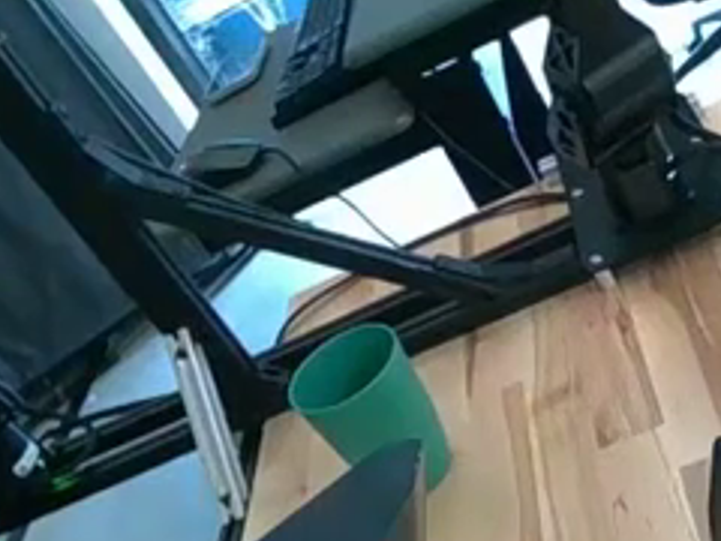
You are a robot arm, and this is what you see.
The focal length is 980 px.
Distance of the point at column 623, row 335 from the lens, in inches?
26.3 inches

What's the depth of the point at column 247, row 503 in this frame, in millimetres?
754 millimetres

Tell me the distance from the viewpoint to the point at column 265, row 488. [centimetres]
75.4 centimetres

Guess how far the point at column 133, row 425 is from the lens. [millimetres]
915 millimetres

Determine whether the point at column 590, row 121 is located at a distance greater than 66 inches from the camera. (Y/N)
N

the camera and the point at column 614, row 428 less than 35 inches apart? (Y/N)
Y

